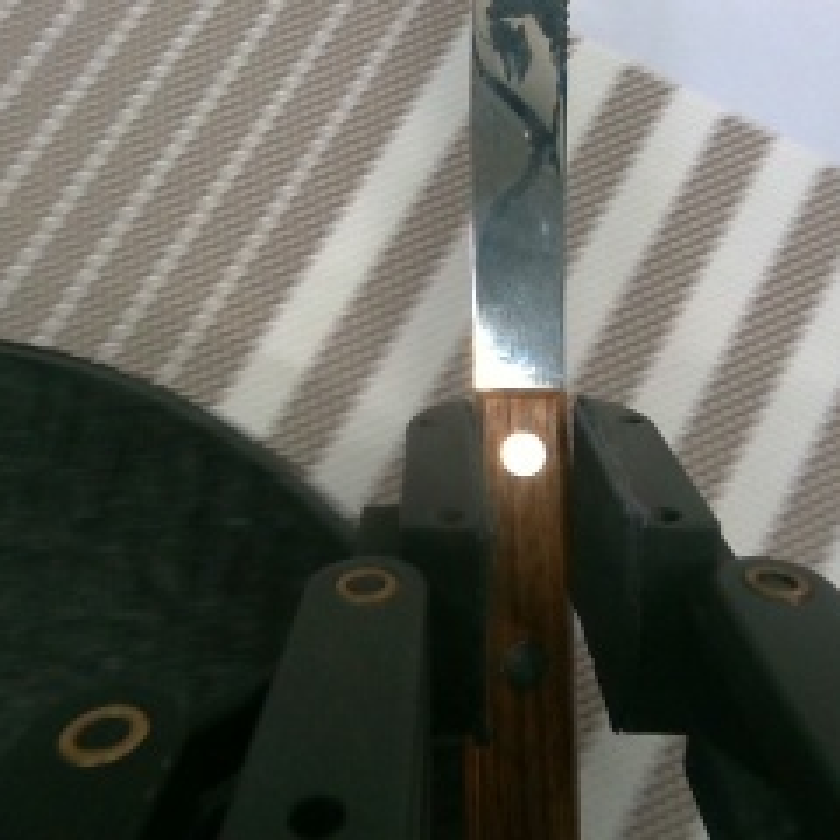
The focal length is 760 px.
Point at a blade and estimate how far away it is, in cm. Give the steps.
Pixel: (512, 274)
Edges: (474, 194), (561, 194)
Size in the image = 561 − 474 = 87 px
True size ≈ 1.1 cm
Depth = focal length × true size ÷ size in the image = 760 × 1.1 ÷ 87 = 9.6 cm
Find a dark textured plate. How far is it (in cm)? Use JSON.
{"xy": [8, 537], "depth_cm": 12.5}
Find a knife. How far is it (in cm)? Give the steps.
Pixel: (519, 761)
Edges: (481, 420), (565, 420)
Size in the image = 565 − 481 = 84 px
True size ≈ 1.0 cm
Depth = focal length × true size ÷ size in the image = 760 × 1.0 ÷ 84 = 9.0 cm
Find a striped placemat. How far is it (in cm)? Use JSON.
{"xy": [141, 183], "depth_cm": 15.4}
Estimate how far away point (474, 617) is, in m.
0.07
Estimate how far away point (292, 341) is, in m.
0.15
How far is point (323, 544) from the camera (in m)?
0.12
